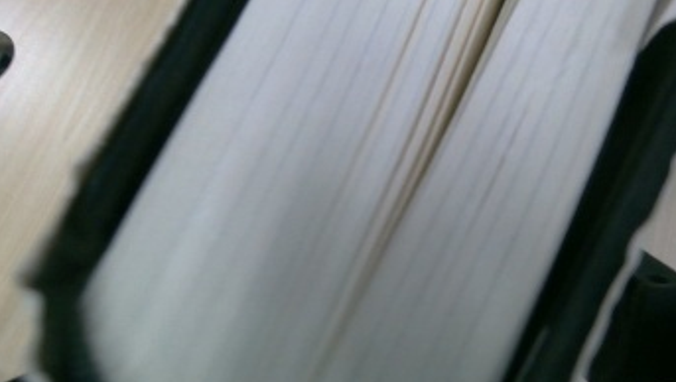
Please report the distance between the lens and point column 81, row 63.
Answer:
It's roughly 30.5 cm from the lens.
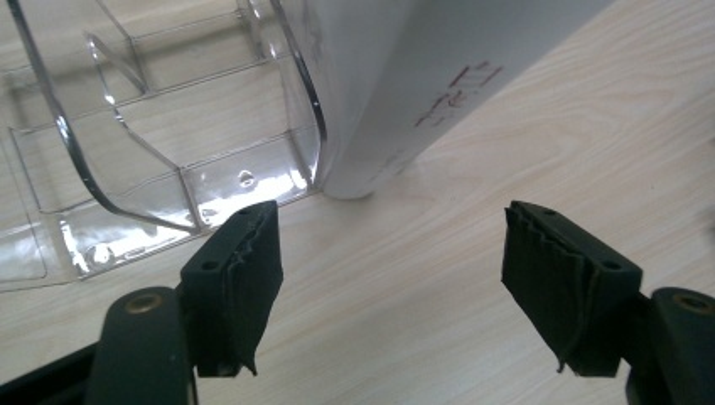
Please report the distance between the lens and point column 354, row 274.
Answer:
It's roughly 24.9 cm from the lens.
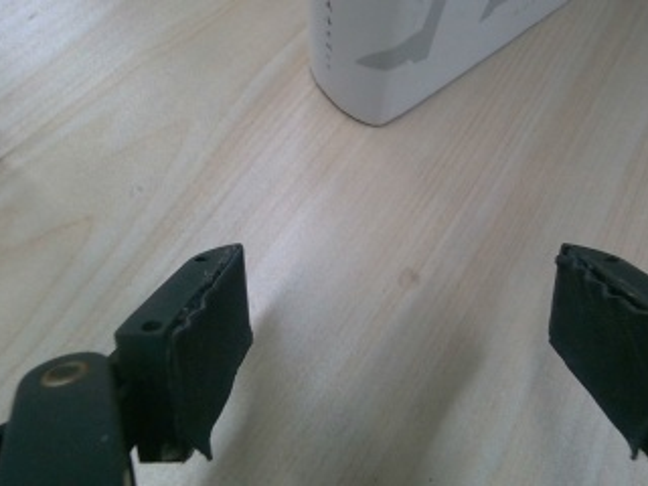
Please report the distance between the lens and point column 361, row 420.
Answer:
It's roughly 11.1 cm from the lens.
